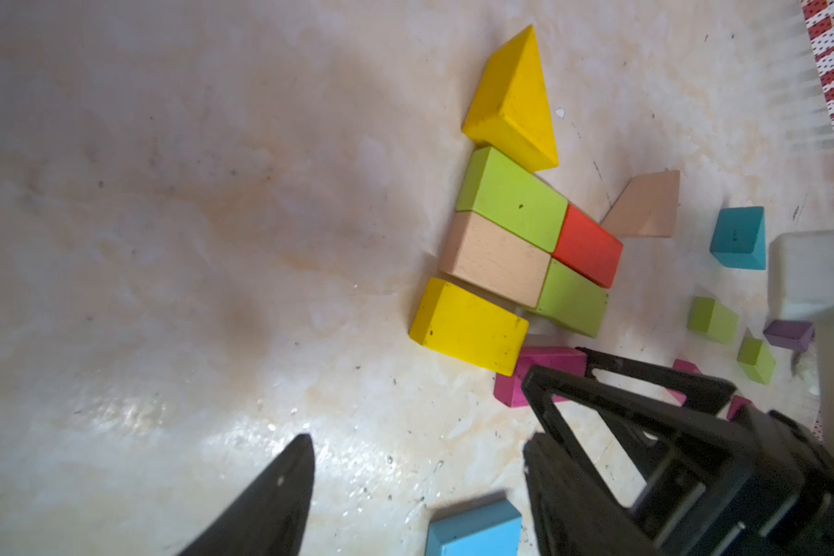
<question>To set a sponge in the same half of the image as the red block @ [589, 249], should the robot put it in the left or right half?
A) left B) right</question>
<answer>B</answer>
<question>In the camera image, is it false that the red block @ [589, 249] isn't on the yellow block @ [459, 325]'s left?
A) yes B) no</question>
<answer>B</answer>
